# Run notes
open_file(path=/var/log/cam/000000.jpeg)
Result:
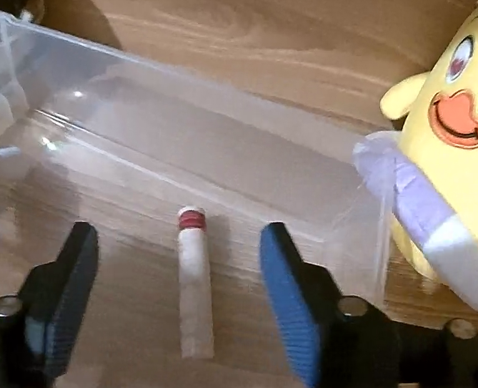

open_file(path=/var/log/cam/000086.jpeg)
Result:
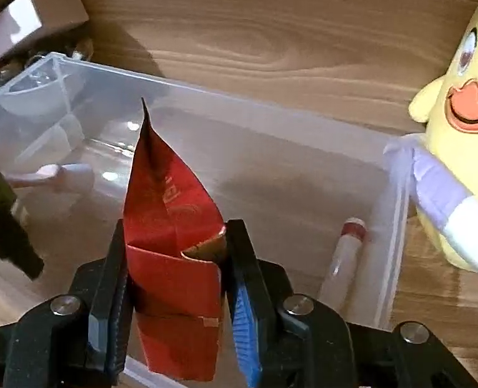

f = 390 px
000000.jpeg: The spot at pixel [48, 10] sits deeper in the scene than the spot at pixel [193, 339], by 10.3 centimeters.
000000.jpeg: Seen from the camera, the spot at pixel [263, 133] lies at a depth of 21.0 centimeters.
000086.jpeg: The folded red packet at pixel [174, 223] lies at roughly 10.2 centimeters from the camera.
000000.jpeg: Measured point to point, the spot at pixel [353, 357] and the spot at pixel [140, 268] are 15.4 centimeters apart.
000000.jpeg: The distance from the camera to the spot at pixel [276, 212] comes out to 24.5 centimeters.
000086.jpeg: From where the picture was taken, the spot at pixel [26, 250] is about 17.5 centimeters away.
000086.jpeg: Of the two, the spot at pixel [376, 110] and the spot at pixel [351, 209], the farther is the spot at pixel [376, 110].
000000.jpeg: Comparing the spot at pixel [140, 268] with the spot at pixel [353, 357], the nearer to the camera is the spot at pixel [353, 357].
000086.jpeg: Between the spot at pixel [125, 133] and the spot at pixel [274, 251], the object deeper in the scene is the spot at pixel [125, 133].
